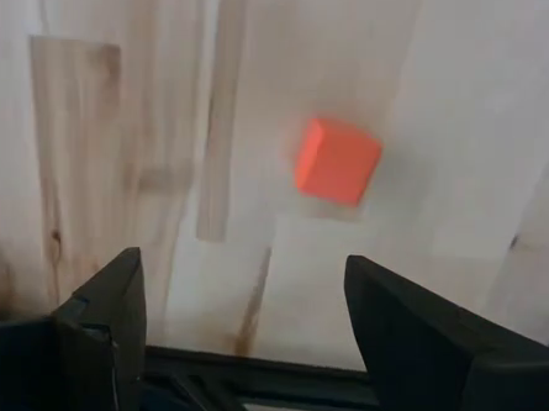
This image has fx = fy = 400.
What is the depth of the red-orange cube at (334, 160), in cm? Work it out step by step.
Real size ≈ 3.4 cm
Edges: (301, 150), (371, 172)
Apparent size = sqrt((371 - 301)^2 + (172 - 150)^2) = 73 px
Distance from the camera = focal length * real size / apparent size = 400 * 3.4 / 73 = 18.6 cm
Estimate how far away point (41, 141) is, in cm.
20.4
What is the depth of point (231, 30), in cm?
18.0
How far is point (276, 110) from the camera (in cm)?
19.4
